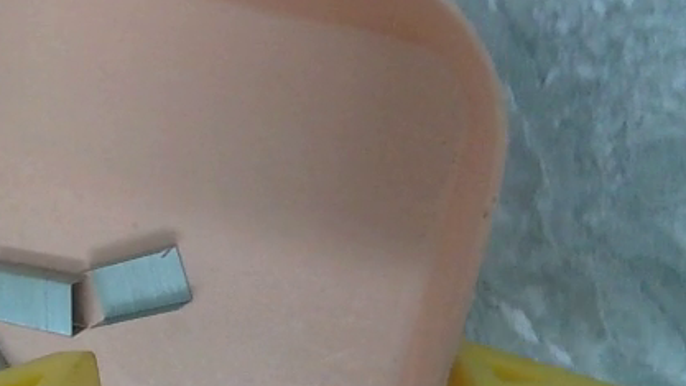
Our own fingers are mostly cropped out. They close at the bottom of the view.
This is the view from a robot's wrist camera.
Work out how far the tray seen at (272, 119) is from the camera's viewpoint. Answer in centimeters.
about 12.6 cm
What planar nudge makes the fingers point straight at the tray seen at (272, 119) in centimeters?
0.2 cm right; 2.1 cm up
